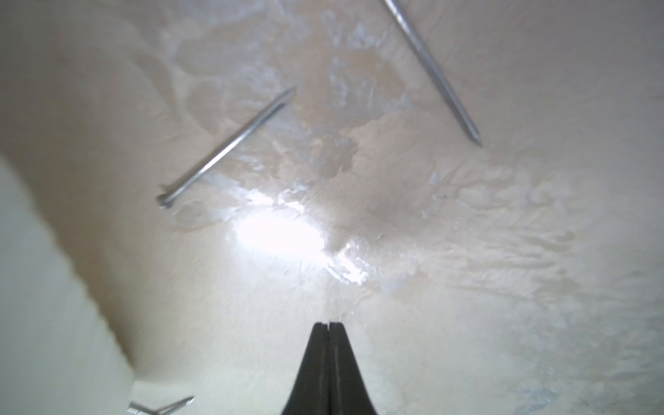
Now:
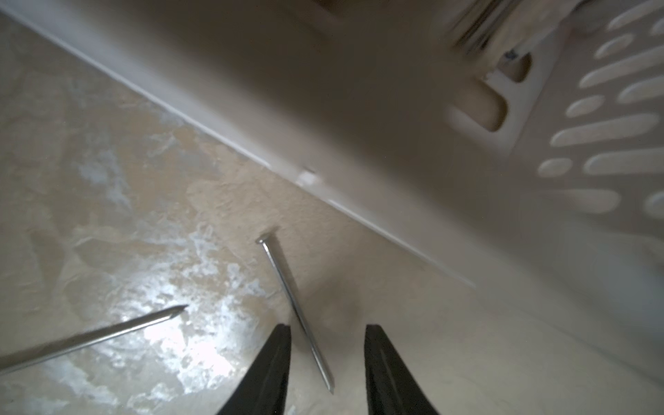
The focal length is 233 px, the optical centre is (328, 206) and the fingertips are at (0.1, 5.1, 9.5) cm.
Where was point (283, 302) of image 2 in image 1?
[400, 47]
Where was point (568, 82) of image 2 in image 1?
out of view
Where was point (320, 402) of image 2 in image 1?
[465, 162]
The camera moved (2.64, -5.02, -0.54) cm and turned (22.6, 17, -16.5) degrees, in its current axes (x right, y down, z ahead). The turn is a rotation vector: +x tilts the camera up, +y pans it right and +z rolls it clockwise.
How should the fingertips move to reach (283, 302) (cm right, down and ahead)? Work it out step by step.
In image 1: (400, 47)
Lens distortion: small, but non-square pixels can throw off triangulation
Estimated depth ≈ 10.3 cm
Right of the camera ≈ -2.0 cm
Down from the camera ≈ 4.0 cm
From the fingertips = (right, down, depth) − fingertips = (-2.0, 4.0, 10.3) − (0.1, 5.1, 9.5) = (-2.1, -1.1, 0.8) cm
Between the fingers? maybe
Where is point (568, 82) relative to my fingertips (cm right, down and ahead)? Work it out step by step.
In image 1: out of view, so can't triangulate
Estimated depth ≈ 9.9 cm
Right of the camera ≈ 10.2 cm
Down from the camera ≈ -4.9 cm
From the fingertips = (right, down, depth) − fingertips = (10.2, -4.9, 9.9) − (0.1, 5.1, 9.5) = (10.1, -10.0, 0.4) cm
Between the fingers? no
